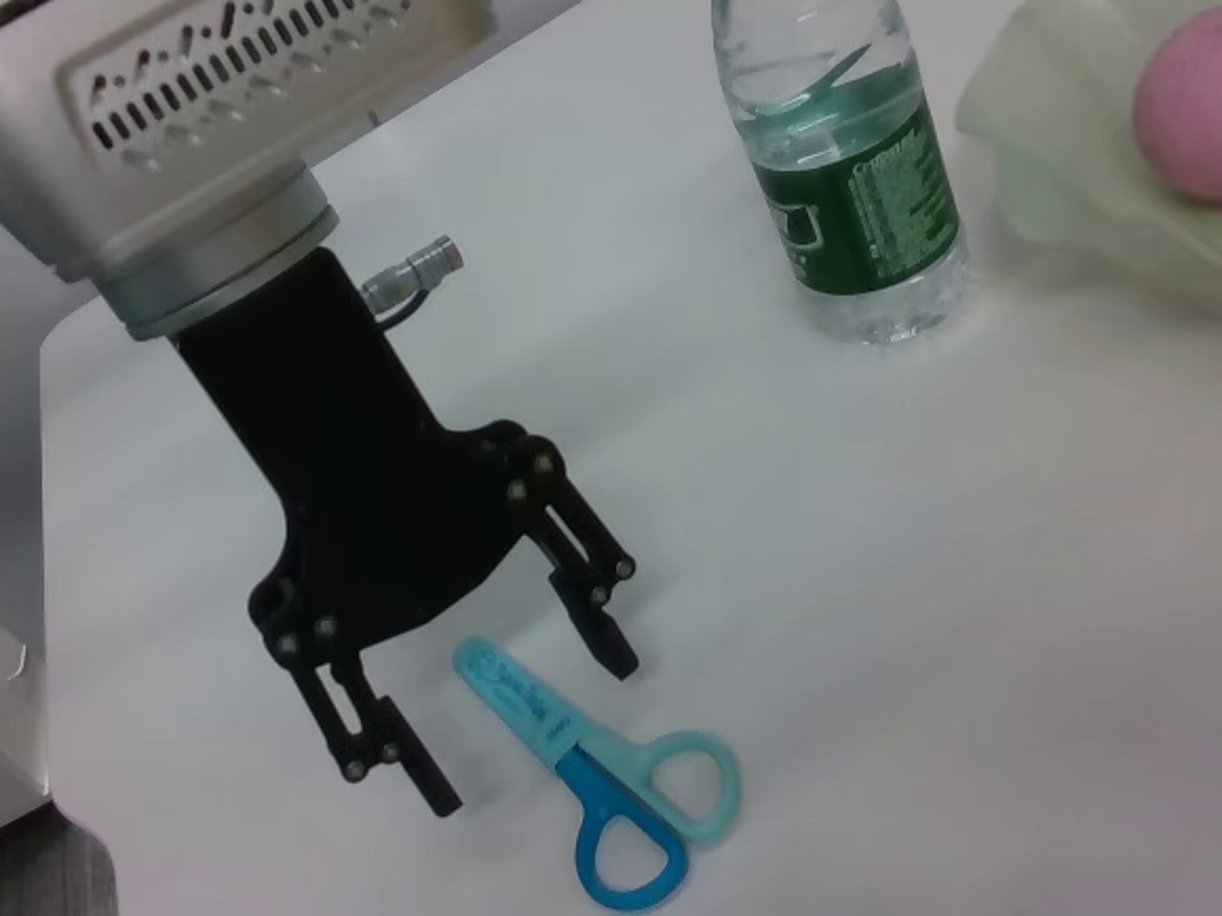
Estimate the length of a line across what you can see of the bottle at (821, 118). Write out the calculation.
Actual size ≈ 5.7 cm
Edge pixels: (744, 140), (923, 89)
Apparent size = √((923 - 744)² + (140 - 89)²) = 186 px
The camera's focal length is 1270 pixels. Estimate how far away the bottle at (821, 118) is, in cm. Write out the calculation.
Depth = focal length × actual size / apparent size = 1270 × 5.7 / 186 = 38.9 cm
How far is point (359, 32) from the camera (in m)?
0.25
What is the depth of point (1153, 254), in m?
0.38
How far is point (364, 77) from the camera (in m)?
0.26
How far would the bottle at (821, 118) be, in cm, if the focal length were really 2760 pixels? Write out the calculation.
Depth = focal length × actual size / apparent size = 2760 × 5.7 / 186 = 84.6 cm
